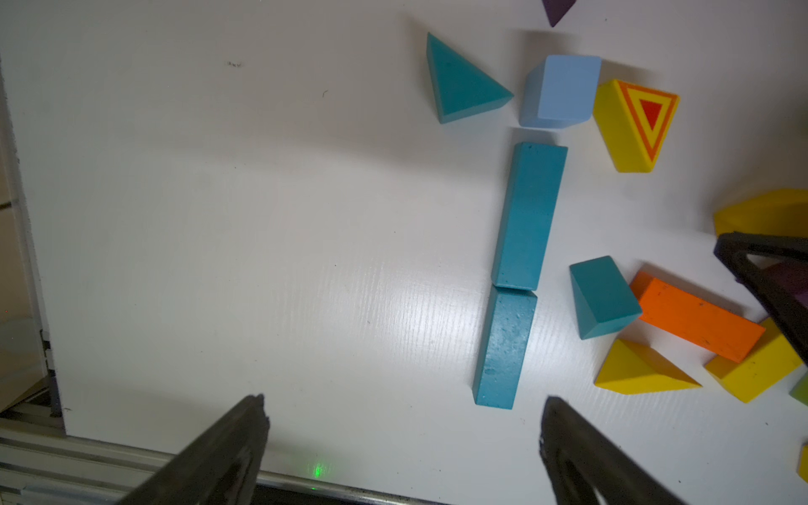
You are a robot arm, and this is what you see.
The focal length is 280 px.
Tell me which way, left or right, the TCP should go for the pale blue cube @ [563, 89]. Answer in a sentence.
For the pale blue cube @ [563, 89], it's right.
With 8 cm more along my pointing direction, would I still be short of the pale blue cube @ [563, 89]? Answer yes or no.
yes
